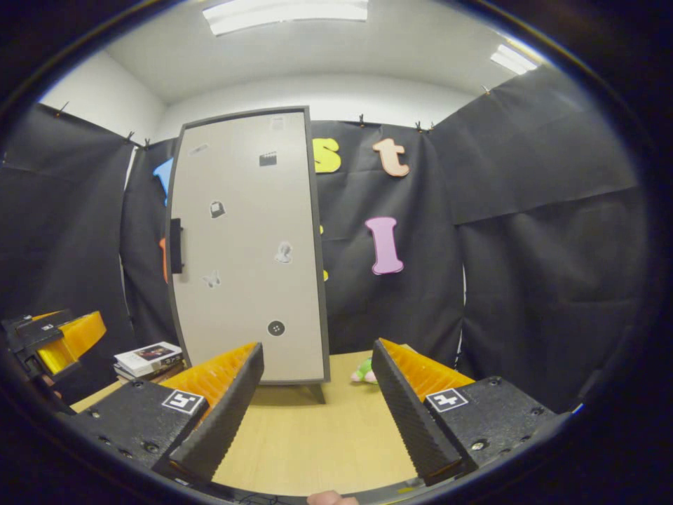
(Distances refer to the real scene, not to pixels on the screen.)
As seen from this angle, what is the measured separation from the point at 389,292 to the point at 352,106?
4.441ft

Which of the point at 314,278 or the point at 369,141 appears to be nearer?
the point at 314,278

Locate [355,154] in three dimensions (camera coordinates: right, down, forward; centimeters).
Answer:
(11.2, -59.9, 112.0)

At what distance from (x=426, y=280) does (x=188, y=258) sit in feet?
3.362

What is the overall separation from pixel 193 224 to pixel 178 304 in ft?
0.748

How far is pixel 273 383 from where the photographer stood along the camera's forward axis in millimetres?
466

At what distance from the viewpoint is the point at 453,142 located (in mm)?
978

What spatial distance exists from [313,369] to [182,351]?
1.150 ft

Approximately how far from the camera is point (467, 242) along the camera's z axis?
102.5cm

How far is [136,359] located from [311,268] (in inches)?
28.08

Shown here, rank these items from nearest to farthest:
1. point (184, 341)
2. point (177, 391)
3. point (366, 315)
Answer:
1. point (177, 391)
2. point (184, 341)
3. point (366, 315)

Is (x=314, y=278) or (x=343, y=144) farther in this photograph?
(x=343, y=144)

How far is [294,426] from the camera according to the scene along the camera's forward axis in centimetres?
39.5

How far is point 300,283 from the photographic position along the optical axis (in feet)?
1.576

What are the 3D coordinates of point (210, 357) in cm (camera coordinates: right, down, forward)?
(-30.9, 30.0, 44.5)

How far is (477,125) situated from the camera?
2.612ft

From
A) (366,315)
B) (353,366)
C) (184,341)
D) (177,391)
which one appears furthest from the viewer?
(366,315)

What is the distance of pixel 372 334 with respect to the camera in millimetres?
1046

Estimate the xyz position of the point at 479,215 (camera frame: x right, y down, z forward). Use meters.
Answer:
(0.695, -0.203, 0.926)

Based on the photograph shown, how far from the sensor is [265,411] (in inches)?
17.90

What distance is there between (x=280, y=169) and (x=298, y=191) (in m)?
0.079

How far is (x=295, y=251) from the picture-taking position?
0.480 meters

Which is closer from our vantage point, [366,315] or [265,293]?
[265,293]
